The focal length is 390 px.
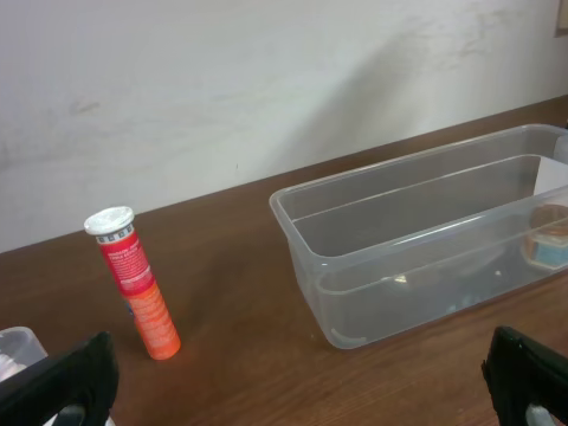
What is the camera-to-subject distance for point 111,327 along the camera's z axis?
0.393m

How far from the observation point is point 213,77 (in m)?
0.587

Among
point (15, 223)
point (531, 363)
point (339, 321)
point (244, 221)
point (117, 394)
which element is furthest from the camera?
point (15, 223)

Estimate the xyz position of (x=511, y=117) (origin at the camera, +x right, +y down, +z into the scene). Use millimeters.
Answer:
(465, -194, 755)

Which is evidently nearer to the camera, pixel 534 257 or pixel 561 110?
pixel 534 257

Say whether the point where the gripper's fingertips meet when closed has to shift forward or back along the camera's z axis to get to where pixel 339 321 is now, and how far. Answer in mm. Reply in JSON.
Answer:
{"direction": "forward", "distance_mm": 199}

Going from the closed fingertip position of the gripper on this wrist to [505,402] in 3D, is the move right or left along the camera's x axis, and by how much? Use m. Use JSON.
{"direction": "right", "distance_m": 0.046}

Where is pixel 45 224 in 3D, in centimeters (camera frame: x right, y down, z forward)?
(-36.1, 1.7, 59.9)

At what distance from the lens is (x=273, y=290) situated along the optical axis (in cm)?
39.8

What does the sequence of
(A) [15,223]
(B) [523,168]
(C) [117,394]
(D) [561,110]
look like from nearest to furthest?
(C) [117,394], (B) [523,168], (A) [15,223], (D) [561,110]

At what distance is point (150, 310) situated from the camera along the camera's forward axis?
31.8 cm

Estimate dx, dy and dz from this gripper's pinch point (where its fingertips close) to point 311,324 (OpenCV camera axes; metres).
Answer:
(0.021, 0.067, 0.251)

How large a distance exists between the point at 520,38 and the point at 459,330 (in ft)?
2.299

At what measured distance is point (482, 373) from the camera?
271 millimetres

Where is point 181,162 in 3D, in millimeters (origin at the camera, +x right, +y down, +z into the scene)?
(-163, -80, 625)

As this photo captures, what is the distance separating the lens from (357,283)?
0.276 metres

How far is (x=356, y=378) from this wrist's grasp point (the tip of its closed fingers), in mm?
219

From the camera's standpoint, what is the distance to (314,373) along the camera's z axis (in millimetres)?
299

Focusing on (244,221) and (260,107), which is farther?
(260,107)

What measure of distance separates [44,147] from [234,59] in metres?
0.299

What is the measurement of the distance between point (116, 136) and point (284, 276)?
13.69 inches

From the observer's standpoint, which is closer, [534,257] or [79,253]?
[534,257]

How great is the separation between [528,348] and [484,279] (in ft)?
0.888

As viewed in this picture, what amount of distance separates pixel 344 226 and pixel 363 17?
1.345 ft

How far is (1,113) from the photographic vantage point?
20.67 inches

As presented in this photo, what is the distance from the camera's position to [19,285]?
497 millimetres

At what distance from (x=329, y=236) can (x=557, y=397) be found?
0.327 meters
